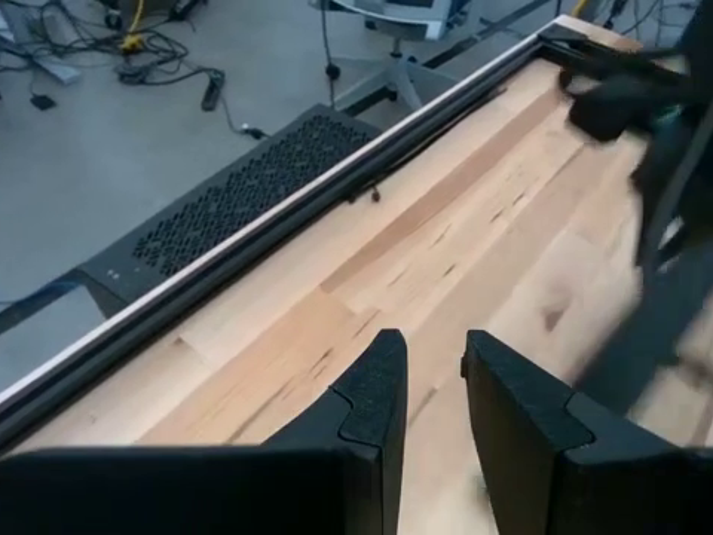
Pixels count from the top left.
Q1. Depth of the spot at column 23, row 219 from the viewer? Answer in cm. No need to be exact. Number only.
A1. 162

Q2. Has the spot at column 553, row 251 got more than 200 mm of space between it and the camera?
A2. Yep

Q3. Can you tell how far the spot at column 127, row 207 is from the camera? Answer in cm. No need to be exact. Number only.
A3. 167

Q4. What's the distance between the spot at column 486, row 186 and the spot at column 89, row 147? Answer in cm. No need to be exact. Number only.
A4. 181

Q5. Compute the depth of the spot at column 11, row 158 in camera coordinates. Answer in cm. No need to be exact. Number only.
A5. 182

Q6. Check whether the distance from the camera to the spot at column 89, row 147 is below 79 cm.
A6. Nope

